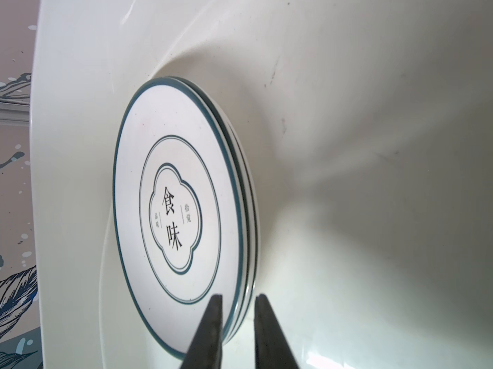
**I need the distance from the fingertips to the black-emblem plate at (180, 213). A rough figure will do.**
3 in

